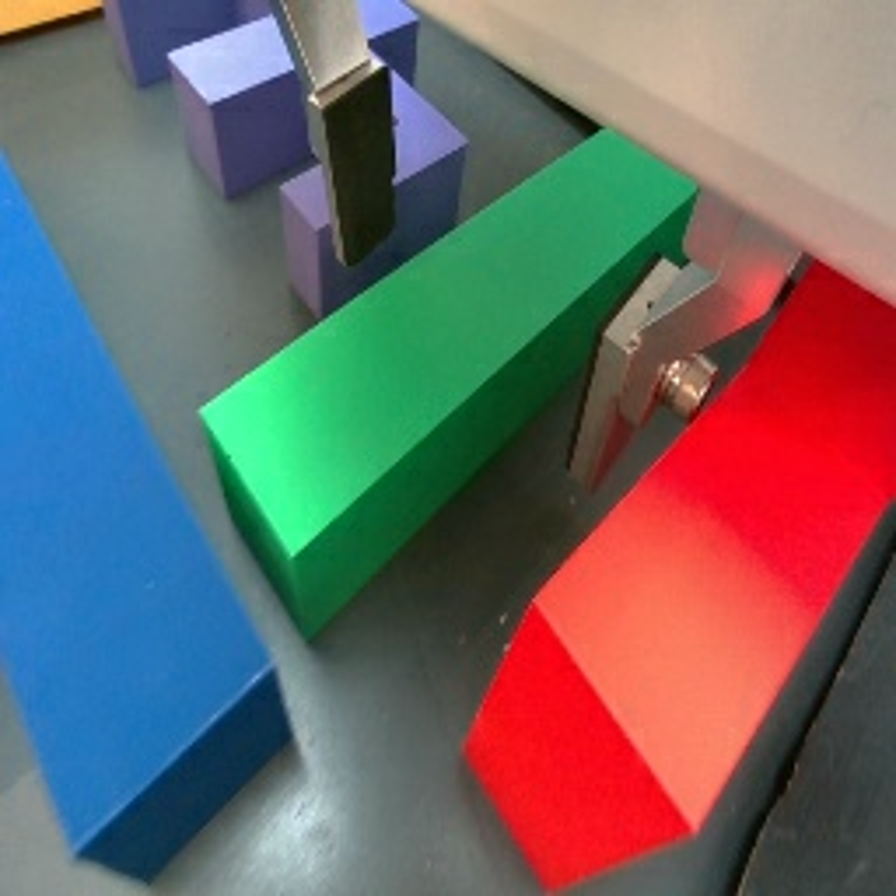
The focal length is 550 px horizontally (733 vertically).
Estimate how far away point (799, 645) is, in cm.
8.2
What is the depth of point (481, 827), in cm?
12.7
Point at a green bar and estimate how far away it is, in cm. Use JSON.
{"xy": [341, 446], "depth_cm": 12.5}
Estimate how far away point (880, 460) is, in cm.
9.5
